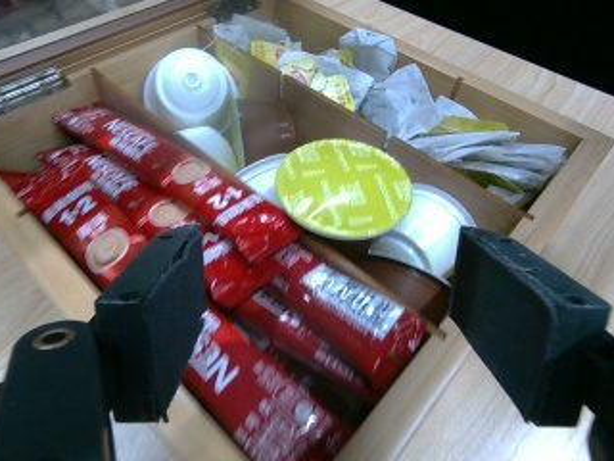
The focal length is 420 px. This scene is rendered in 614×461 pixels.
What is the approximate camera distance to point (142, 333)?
66 millimetres

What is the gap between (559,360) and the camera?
0.227 ft

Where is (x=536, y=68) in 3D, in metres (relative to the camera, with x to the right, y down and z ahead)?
(0.210, -0.149, 0.390)

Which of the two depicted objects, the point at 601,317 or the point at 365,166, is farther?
the point at 365,166

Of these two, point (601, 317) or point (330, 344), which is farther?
point (330, 344)

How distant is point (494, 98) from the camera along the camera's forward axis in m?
0.221

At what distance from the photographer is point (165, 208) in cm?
15.8

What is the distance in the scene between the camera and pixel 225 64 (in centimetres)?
24.2

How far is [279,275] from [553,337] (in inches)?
3.65

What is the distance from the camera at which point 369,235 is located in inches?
5.80

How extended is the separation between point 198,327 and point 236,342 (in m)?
0.034

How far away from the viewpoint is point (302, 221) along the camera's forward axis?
148mm

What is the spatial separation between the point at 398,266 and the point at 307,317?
0.048 m

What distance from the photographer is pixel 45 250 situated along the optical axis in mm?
140

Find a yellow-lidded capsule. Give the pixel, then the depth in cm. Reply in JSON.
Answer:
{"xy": [344, 189], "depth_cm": 15.8}

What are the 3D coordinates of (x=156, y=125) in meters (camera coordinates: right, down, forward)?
(-0.069, -0.048, 0.189)

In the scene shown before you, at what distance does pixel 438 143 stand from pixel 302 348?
4.67 inches

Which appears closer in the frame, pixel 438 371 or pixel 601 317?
pixel 601 317
